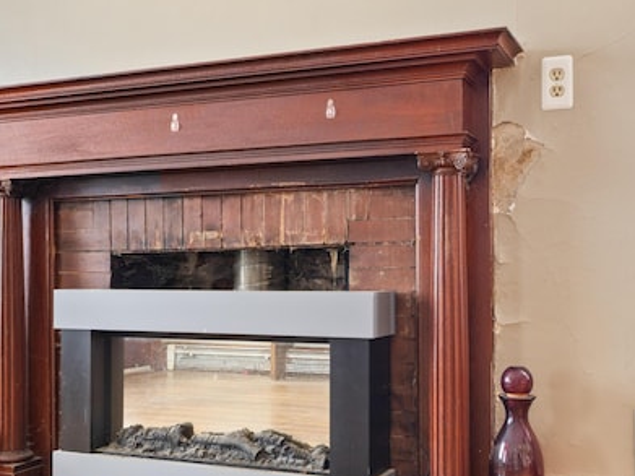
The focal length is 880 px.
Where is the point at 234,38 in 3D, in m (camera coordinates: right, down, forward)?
(-0.28, -0.67, 3.00)

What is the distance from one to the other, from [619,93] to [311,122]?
0.87m

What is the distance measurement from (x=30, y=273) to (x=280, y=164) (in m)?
1.08

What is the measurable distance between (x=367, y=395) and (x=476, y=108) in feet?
2.94

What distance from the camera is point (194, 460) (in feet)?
9.14

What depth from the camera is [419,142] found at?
8.25 ft

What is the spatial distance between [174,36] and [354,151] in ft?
2.97

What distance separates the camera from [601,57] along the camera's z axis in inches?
99.5

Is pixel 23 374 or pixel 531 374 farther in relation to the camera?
pixel 23 374

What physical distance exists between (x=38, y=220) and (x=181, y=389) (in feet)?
2.79

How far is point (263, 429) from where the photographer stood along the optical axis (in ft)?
9.12

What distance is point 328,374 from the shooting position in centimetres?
266

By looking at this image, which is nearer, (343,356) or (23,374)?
(343,356)

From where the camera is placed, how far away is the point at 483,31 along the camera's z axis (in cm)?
238

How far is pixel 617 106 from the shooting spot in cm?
251

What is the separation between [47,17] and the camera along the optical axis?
10.8 ft

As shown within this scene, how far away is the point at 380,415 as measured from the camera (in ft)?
8.60

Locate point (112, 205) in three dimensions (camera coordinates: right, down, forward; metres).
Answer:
(-0.73, -0.12, 3.11)

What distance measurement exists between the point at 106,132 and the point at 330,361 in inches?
42.8

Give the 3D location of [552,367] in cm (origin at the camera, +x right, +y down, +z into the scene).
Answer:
(68, 37, 254)
